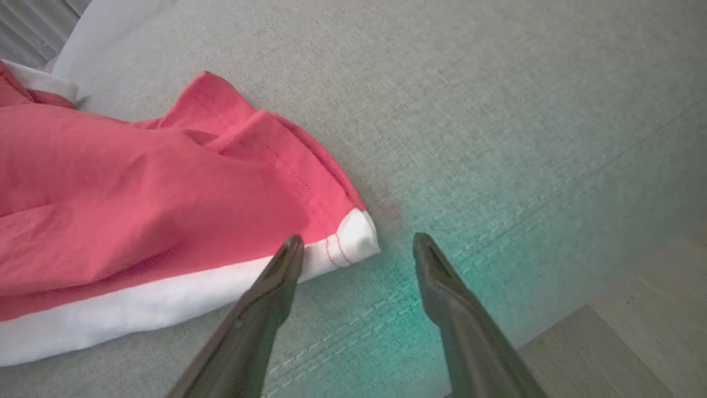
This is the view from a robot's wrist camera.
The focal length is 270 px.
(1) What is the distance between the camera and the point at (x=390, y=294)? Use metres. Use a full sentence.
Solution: Relative to the camera, the point at (x=390, y=294) sits at a depth of 0.108 m.
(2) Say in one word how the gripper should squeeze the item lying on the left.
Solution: gently
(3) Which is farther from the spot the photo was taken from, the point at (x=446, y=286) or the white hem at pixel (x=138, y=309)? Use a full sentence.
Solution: Comparing the point at (x=446, y=286) with the white hem at pixel (x=138, y=309), the object at greater depth is the white hem at pixel (x=138, y=309).
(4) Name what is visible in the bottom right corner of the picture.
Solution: wood-look floor
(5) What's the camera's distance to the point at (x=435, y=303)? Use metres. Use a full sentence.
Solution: Measured from the camera, the point at (x=435, y=303) is 0.082 m away.
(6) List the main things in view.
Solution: red and white cloth item, grey fabric surface, wood-look floor, gripper fingers
